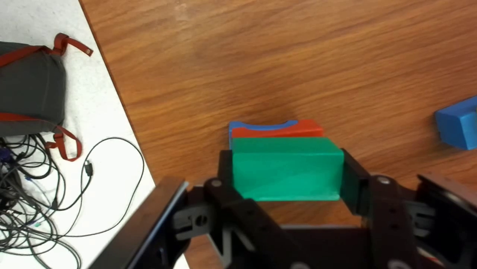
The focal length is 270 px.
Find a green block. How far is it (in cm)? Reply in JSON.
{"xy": [287, 167], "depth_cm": 14.7}
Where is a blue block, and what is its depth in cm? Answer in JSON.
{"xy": [456, 118], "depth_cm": 20.8}
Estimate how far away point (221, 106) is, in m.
0.225
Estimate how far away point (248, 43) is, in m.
0.214
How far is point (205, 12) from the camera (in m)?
0.210
